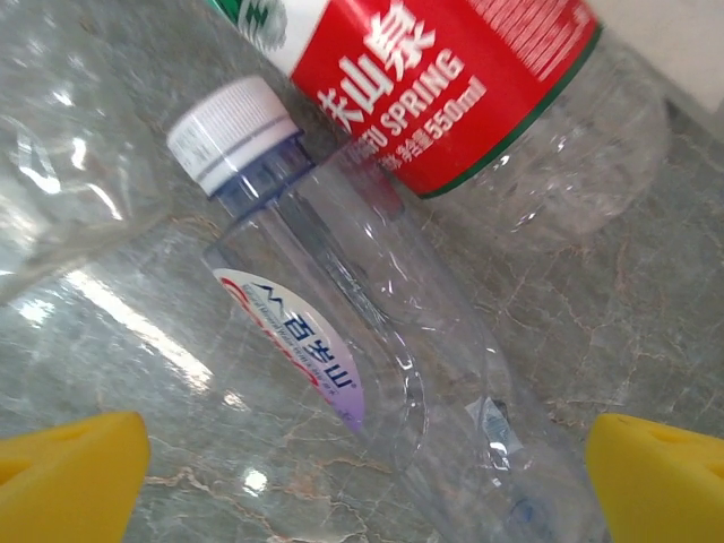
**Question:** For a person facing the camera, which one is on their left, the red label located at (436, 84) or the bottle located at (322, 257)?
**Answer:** The red label

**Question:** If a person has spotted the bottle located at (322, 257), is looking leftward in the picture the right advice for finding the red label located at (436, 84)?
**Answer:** No

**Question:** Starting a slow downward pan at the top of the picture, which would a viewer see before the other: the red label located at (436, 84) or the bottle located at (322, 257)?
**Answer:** The red label

